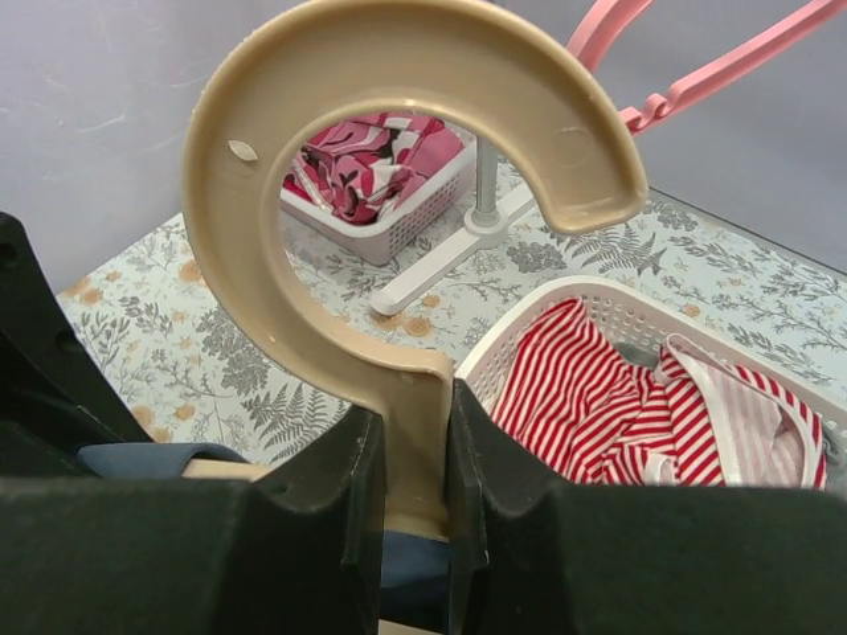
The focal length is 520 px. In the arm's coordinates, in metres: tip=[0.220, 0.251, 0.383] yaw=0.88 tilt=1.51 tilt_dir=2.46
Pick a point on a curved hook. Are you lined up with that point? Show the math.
Curved hook: at (399, 80)
Where the gripper would land if lowered vertically: (419, 390)
Error right in the image ≈ 0.008 m, ignoring height (the point only appears left of the landing spot because of the viewpoint)
Error up in the image ≈ -0.002 m
Image right, in the arm's axes = (cos(yaw), sin(yaw)) = (cos(0.88), sin(0.88)) = (0.637, 0.771)
Image up, in the arm's axes = (-sin(yaw), cos(yaw)) = (-0.771, 0.637)
Move = error right * image right + error up * image up = 0.008 * (0.637, 0.771) + (-0.002) * (-0.771, 0.637) = (0.007, 0.005) m
New position = tip + move = (0.220, 0.251) + (0.007, 0.005) = (0.227, 0.256) m
Length of the move = sqrt(0.007^2 + 0.005^2) = 0.009 m
Lined up (within 0.02 m)? 0.009 < 0.02, so yes
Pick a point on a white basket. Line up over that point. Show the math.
White basket: at (596, 298)
Where the gripper would land if lowered vertically: (419, 390)
Error right in the image ≈ 0.141 m
Error up in the image ≈ 0.258 m
Image right, in the arm's axes = (cos(yaw), sin(yaw)) = (cos(0.88), sin(0.88)) = (0.637, 0.771)
Image up, in the arm's axes = (-sin(yaw), cos(yaw)) = (-0.771, 0.637)
Move = error right * image right + error up * image up = 0.141 * (0.637, 0.771) + 0.258 * (-0.771, 0.637) = (-0.109, 0.273) m
New position = tip + move = (0.220, 0.251) + (-0.109, 0.273) = (0.111, 0.524) m
Length of the move = sqrt((-0.109)^2 + 0.273^2) = 0.294 m
Lined up already (within 0.02 m)? 0.294 >= 0.02, so no
